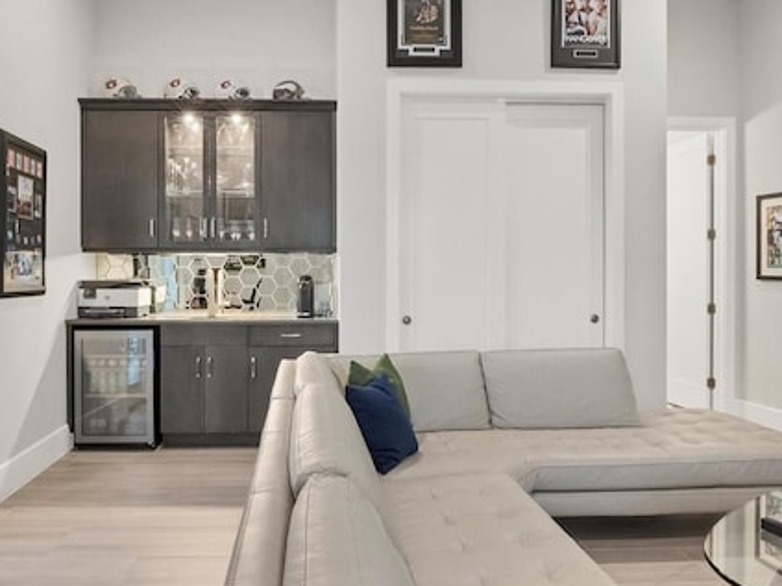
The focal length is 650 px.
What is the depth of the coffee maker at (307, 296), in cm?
477.7
